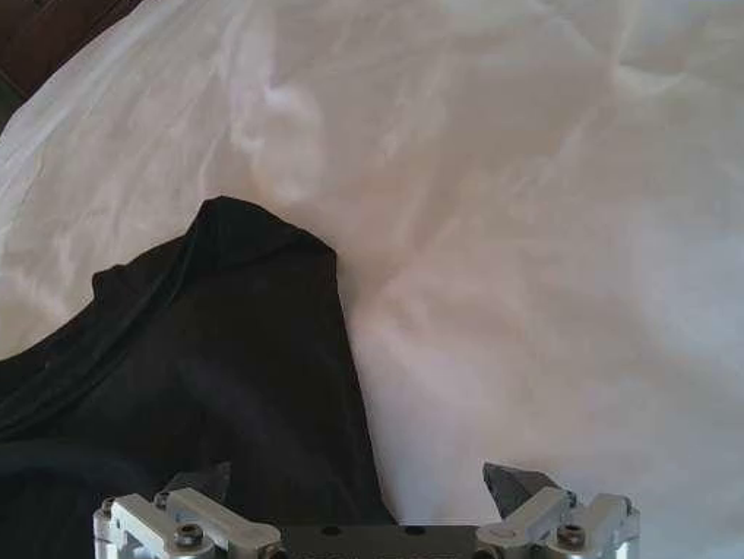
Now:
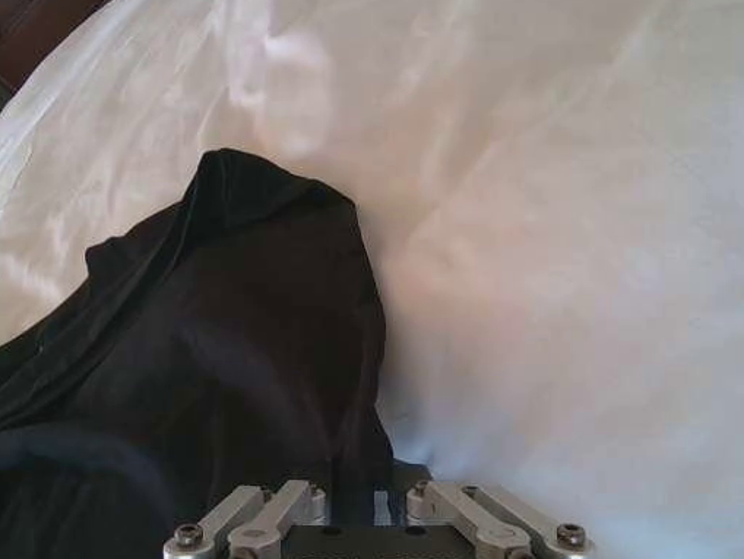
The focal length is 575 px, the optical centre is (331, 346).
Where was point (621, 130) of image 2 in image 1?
[551, 224]
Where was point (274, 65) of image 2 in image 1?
[271, 114]
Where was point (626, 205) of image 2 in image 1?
[547, 289]
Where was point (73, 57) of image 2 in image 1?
[84, 75]
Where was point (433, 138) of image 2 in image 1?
[406, 202]
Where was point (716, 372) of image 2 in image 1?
[599, 435]
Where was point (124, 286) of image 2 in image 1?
[128, 313]
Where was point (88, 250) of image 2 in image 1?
[95, 275]
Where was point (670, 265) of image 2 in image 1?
[575, 344]
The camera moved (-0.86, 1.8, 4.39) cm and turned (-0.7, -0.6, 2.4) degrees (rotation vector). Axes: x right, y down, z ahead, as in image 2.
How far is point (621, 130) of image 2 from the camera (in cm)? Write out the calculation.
Match in image 1: (551, 224)
Lens distortion: small
Without the rotation = (551, 224) rotated by (0.7, 0.6, -2.4) degrees = (553, 207)
Shift in y = 207 - 130 = 77 px
Pixels from centre = 207 - 346 = -139 px
Depth = (focal length × move down - pixels from centre × move ahead) / shift = (575 × 1.8 - (-139) × 4.39) / 77 = (1035 - (-610.21)) / 77 = 1645.21 / 77 = 21.4 cm
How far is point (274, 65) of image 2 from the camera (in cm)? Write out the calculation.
Match in image 1: (271, 114)
Lens distortion: small
Without the rotation = (271, 114) rotated by (0.7, 0.6, -2.4) degrees = (267, 109)
Shift in y = 109 - 65 = 44 px
Pixels from centre = 109 - 346 = -237 px
Depth = (focal length × move down - pixels from centre × move ahead) / shift = (575 × 1.8 - (-237) × 4.39) / 44 = (1035 - (-1040.43)) / 44 = 2075.43 / 44 = 47.2 cm
